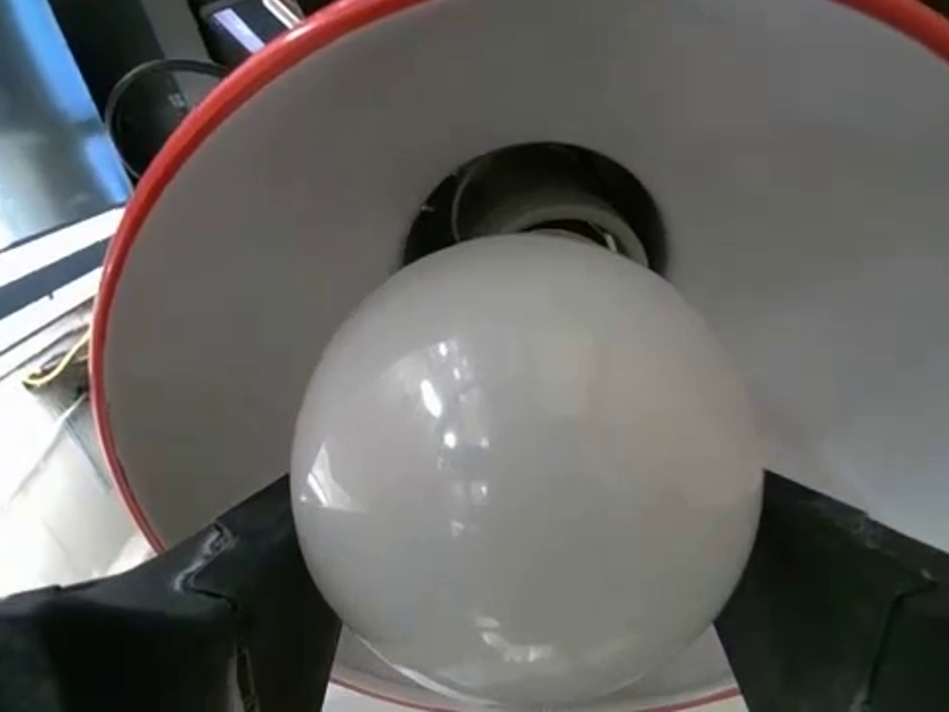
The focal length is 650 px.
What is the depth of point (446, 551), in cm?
6.6
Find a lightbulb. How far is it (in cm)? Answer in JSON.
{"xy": [530, 472], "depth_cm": 6.5}
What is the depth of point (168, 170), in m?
0.098
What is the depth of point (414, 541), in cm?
6.7
